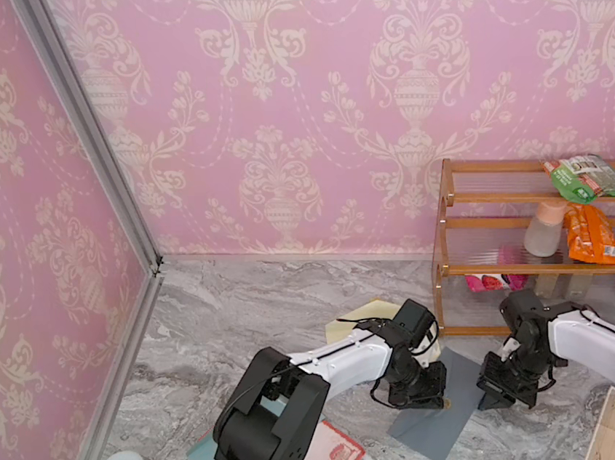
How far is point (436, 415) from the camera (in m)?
0.975
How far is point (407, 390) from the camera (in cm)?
88.7
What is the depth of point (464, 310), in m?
1.137
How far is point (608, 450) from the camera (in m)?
0.938
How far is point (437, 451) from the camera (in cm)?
94.0
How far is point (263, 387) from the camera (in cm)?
59.3
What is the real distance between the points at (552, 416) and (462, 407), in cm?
16.3
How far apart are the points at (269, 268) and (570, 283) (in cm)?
64.7
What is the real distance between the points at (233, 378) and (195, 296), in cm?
23.9
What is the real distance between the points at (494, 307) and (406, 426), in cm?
34.0
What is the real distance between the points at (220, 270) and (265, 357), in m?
0.666
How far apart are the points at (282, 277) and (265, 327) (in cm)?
14.0
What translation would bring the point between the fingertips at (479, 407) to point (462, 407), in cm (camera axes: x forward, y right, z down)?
1.5, -2.8, 0.3
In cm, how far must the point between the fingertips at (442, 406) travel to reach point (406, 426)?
7.8
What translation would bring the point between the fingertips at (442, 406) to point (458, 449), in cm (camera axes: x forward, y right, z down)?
-4.6, 2.3, 6.6
